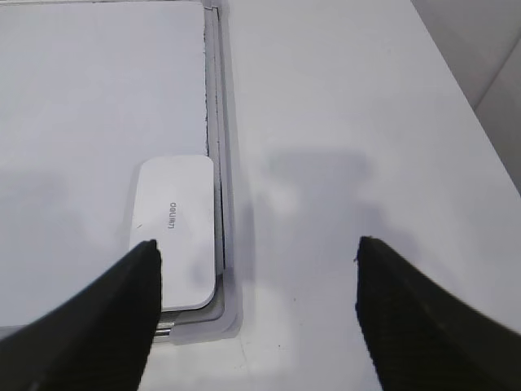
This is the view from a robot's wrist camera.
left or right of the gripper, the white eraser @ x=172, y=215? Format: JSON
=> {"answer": "left"}
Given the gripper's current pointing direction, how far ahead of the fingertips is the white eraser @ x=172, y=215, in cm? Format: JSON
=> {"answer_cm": 16.4}
